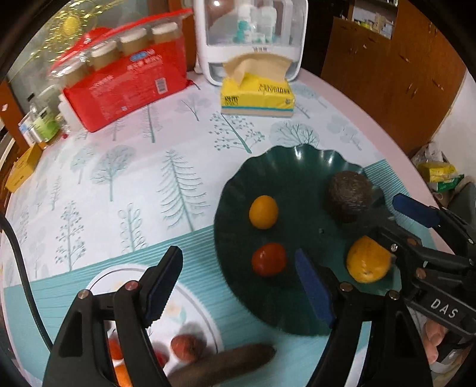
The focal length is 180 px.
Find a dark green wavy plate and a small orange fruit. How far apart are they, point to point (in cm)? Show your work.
Dark green wavy plate: at (294, 175), depth ≈ 23.8 cm
Small orange fruit: at (263, 210), depth ≈ 18.7 cm
Difference across the image ≈ 6.8 cm
Depth difference = 23.8 - 18.7 = 5.1 cm
Distance = sqrt(difference across the image^2 + depth difference^2) = sqrt(6.8^2 + 5.1^2) = 8.5 cm
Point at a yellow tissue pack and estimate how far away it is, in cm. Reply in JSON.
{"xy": [255, 87], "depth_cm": 27.6}
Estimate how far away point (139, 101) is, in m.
0.33
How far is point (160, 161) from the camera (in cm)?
26.3
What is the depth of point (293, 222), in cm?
20.9
